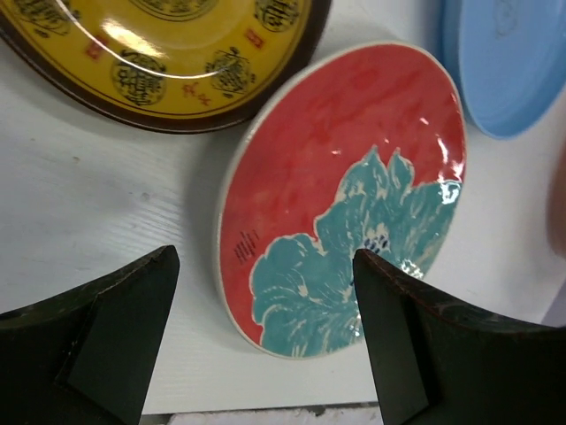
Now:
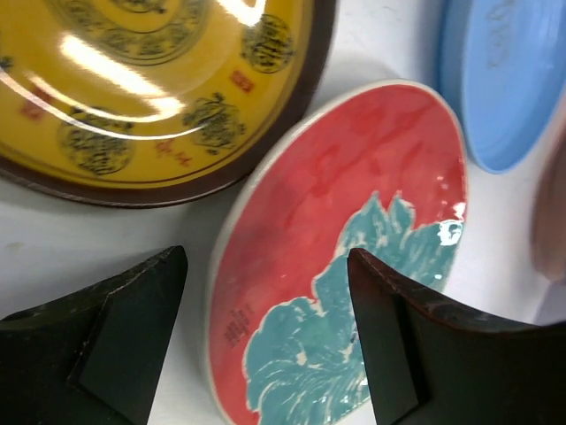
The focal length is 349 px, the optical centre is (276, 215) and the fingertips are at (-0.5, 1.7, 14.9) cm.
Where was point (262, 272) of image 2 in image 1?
[267, 205]
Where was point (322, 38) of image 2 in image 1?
[323, 2]
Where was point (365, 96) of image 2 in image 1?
[361, 53]
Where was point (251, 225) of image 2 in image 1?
[257, 159]
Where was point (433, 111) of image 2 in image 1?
[430, 72]
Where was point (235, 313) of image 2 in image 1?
[243, 235]
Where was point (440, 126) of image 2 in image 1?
[438, 87]
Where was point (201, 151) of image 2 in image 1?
[218, 94]
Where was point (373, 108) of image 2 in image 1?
[370, 65]
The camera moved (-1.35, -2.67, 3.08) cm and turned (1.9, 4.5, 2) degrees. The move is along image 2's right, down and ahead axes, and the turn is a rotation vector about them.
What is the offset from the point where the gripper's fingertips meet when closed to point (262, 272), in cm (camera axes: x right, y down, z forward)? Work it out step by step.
In image 1: (267, 205)
Lens distortion: small
Corrected for the turn = (267, 205) rotated by (-1.9, -4.5, -2) degrees = (239, 217)
Shift in y = 217 - 272 = -55 px
Pixels from centre = 217 - 215 = 2 px
Depth = (focal length * move down - pixels from centre * move ahead) / shift = (349 * (-2.67) - 2 * 3.08) / (-55) = (-931.83 - 6.16) / (-55) = -937.99 / (-55) = 17.1 cm
Right of the camera = (x - centre x) * depth / focal length = (262 - 276) * 17.1 / 349 = -0.7 cm
Down from the camera = (y - centre y) * depth / focal length = (272 - 215) * 17.1 / 349 = 2.8 cm
From the fingertips = (right, down, depth) - fingertips = (-0.7, 2.8, 17.1) - (-0.5, 1.7, 14.9) = (-0.2, 1.1, 2.2) cm
Is that point where the fingertips would close? no
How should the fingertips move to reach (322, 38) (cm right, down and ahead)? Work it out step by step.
In image 1: (323, 2)
Lens distortion: small
Corrected for the turn = (323, 2) rotated by (-1.9, -4.5, -2) degrees = (288, 18)
Shift in x = 288 - 322 = -34 px
Pixels from centre = 288 - 276 = 12 px
Depth = (focal length * move right - pixels from centre * move ahead) / shift = (349 * (-1.35) - 12 * 3.08) / (-34) = (-471.15 - 36.96) / (-34) = -508.11 / (-34) = 14.9 cm
Right of the camera = (x - centre x) * depth / focal length = (322 - 276) * 14.9 / 349 = 2.0 cm
Down from the camera = (y - centre y) * depth / focal length = (38 - 215) * 14.9 / 349 = -7.6 cm
From the fingertips = (right, down, depth) - fingertips = (2.0, -7.6, 14.9) - (-0.5, 1.7, 14.9) = (2.5, -9.3, 0.0) cm
Is that point where the fingertips would close? no
